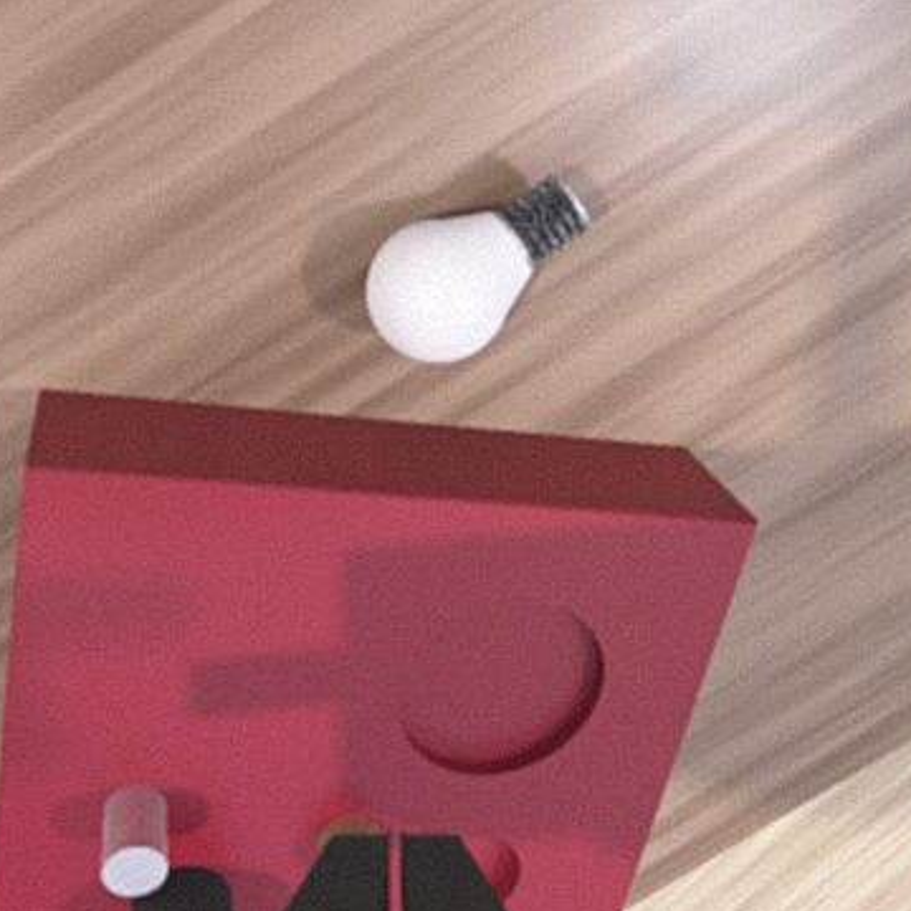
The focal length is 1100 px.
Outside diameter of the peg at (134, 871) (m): 0.010
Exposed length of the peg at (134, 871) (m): 0.013
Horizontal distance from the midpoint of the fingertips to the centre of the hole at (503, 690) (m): 0.042
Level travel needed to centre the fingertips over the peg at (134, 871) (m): 0.053
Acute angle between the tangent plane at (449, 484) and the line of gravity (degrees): 0
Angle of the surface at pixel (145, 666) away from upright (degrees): 90
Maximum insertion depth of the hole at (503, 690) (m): 0.004
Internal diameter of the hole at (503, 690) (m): 0.037
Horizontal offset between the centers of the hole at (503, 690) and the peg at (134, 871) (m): 0.066
